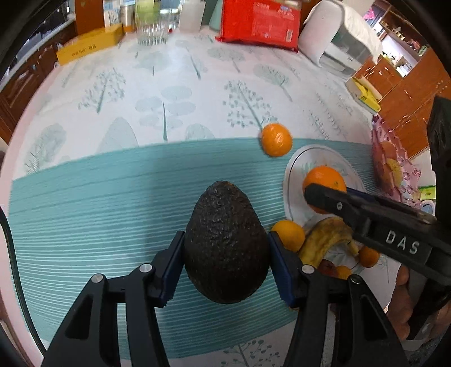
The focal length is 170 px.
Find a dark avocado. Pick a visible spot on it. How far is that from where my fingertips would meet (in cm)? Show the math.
Where the fingertips would meet: pixel (224, 236), depth: about 13.1 cm
Dark avocado: pixel (226, 250), depth: about 8.4 cm
Ahead = object depth - fingertip depth = 8.4 - 13.1 = -4.7 cm
Right of the fingertips: about 0.1 cm
Down from the fingertips: about -0.5 cm
Total distance = sqrt(ahead^2 + right^2 + down^2) = sqrt((-4.7)^2 + 0.1^2 + (-0.5)^2) = 4.7 cm
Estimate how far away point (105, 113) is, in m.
0.18
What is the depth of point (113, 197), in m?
0.15
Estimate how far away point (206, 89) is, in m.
0.23
